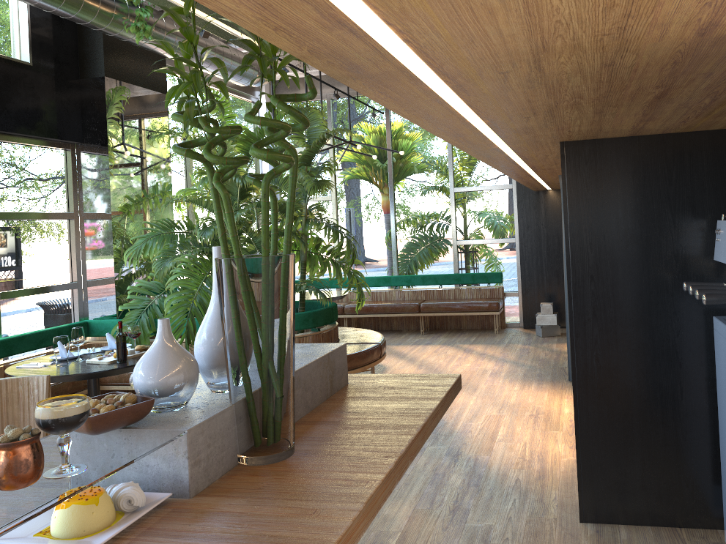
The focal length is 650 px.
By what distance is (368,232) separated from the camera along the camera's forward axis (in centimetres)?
1039

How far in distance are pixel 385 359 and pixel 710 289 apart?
18.3 feet

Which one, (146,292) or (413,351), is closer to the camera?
(146,292)

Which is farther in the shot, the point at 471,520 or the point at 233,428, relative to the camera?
the point at 471,520

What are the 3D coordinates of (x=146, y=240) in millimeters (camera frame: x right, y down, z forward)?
(-2151, -325, 6748)

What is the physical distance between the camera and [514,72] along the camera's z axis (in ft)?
5.56

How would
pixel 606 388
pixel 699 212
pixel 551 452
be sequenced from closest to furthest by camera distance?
pixel 699 212
pixel 606 388
pixel 551 452

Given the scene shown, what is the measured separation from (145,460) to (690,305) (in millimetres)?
2712

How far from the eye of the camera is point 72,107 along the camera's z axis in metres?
6.68

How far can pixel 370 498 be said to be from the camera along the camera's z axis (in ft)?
4.72

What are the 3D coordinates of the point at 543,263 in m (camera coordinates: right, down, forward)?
(2.64, -0.11, 9.33)

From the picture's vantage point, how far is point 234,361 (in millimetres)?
1668

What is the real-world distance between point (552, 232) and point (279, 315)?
8.17 metres

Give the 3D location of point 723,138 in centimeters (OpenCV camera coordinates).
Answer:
(180, -66, 307)

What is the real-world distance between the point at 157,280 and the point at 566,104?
5470 mm

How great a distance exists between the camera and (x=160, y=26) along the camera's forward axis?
6.37 m

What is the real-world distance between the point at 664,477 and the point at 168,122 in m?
6.40

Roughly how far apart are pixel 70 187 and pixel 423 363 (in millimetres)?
4204

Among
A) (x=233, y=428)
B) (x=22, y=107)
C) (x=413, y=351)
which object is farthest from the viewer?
(x=413, y=351)

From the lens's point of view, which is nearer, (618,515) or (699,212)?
(699,212)

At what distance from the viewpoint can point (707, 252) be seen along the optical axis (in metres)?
3.14

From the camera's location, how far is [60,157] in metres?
6.73

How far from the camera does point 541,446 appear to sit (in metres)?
4.63
